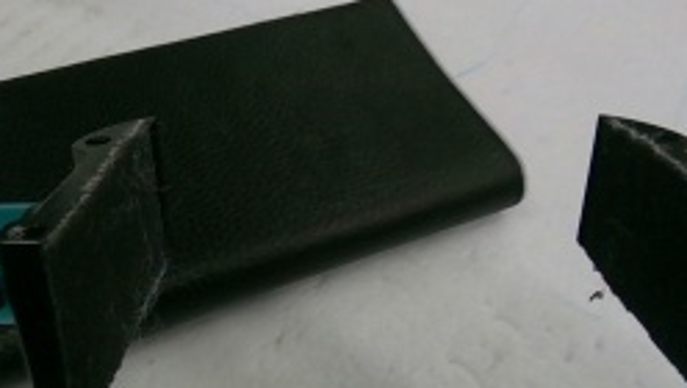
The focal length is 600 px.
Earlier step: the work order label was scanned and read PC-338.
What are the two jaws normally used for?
Gripping and holding objects

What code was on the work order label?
PC-338

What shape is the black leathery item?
Flat and roughly rectangular

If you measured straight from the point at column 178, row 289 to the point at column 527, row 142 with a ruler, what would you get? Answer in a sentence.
Going straight from the point at column 178, row 289 to the point at column 527, row 142 covers 128 mm.

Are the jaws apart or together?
The jaws are apart, with a gap between them.

